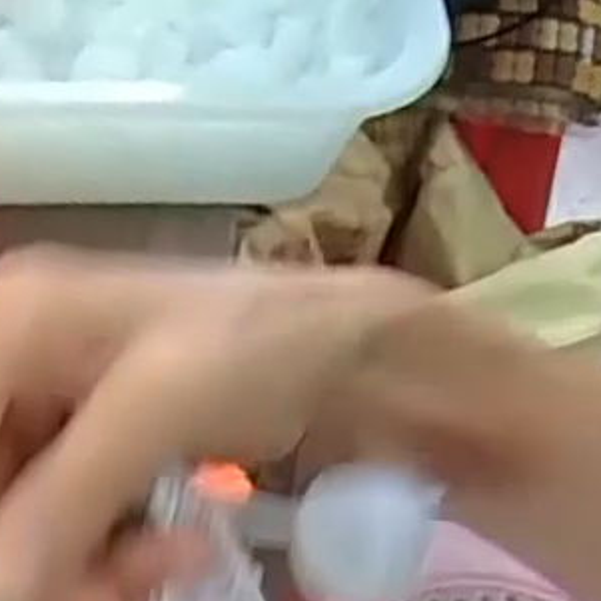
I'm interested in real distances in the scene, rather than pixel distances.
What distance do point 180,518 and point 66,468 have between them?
0.113 feet

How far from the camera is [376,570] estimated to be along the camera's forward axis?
10.65 inches

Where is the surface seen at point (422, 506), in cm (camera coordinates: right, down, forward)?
(2.7, 4.6, 26.7)

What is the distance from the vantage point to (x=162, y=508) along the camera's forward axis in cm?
26.1

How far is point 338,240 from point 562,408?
2.283ft

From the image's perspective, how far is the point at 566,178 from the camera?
1649 mm

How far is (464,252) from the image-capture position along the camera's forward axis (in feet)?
3.556

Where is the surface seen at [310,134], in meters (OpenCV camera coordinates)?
(0.003, -0.066, 0.473)

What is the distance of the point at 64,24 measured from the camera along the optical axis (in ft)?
1.649

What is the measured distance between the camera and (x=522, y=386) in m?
0.318

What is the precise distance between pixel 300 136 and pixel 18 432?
0.806 feet

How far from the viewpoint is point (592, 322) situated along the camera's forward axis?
3.001 ft

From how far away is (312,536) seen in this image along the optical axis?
0.269 meters

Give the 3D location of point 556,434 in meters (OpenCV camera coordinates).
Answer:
(0.068, 0.036, 0.328)

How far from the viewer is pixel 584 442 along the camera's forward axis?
1.092 feet

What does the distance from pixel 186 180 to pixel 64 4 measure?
0.304ft
